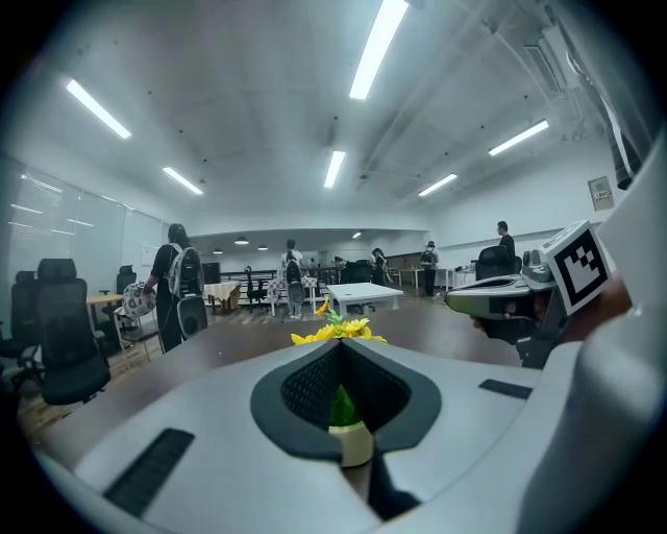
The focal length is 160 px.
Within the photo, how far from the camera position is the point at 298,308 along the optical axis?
3167 mm

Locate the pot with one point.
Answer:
[352,437]

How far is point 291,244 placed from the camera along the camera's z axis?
310.5 centimetres

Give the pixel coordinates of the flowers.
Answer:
(336, 332)
